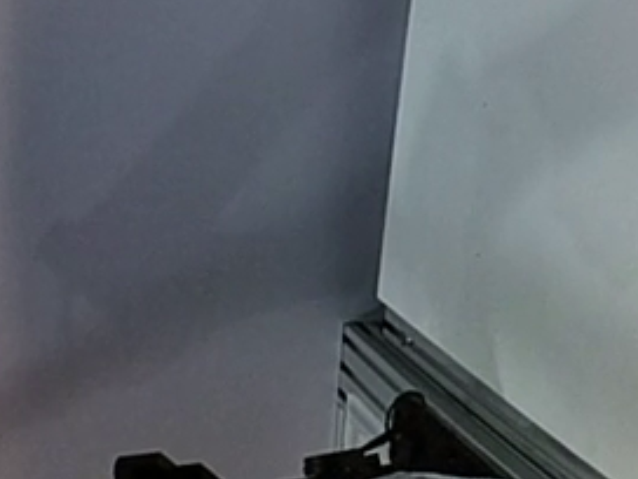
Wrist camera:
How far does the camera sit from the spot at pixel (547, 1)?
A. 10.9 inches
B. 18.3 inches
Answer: B
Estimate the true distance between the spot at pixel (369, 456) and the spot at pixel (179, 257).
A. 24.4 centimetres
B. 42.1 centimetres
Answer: A
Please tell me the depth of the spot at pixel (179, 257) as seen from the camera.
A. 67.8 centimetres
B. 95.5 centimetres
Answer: A
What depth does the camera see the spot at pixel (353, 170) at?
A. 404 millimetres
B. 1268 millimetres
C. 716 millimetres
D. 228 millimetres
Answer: C
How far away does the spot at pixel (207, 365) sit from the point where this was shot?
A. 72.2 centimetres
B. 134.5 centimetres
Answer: A
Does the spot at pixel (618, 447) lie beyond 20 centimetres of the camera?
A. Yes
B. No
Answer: A
